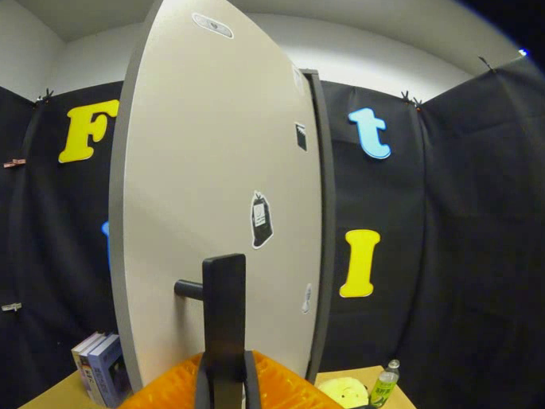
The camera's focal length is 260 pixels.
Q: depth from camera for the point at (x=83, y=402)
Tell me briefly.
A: Roughly 36.8 cm from the viewpoint.
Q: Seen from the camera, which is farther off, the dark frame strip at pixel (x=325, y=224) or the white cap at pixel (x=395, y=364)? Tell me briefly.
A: The white cap is further.
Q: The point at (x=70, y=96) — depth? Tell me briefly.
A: It's roughly 80.9 cm from the lens.
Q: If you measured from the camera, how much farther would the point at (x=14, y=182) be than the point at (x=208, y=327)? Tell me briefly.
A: Close to 57.7 cm.
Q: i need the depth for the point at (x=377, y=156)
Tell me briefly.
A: About 97.8 cm from the camera.
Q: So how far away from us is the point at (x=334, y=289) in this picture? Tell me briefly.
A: 91.5 cm.
